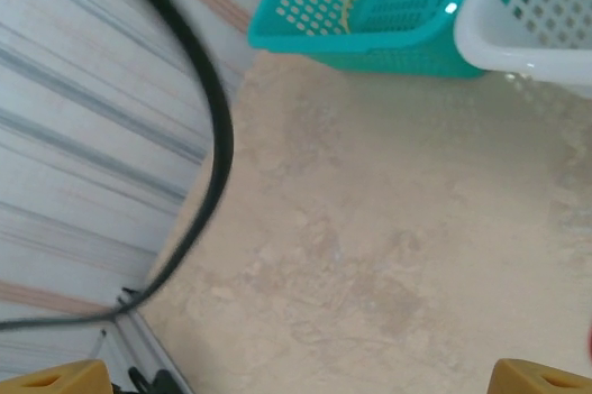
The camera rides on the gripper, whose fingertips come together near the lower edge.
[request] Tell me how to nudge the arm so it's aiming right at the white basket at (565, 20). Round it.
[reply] The move is 17 centimeters right and 6 centimeters up.
